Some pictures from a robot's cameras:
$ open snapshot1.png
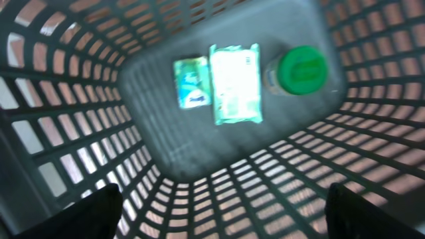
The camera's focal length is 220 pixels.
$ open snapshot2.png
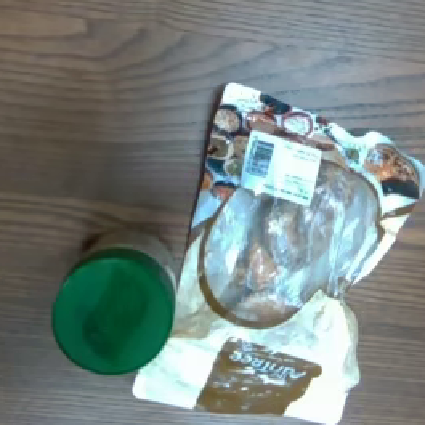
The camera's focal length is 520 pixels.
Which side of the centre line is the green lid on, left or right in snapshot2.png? left
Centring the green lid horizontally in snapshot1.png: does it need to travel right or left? left
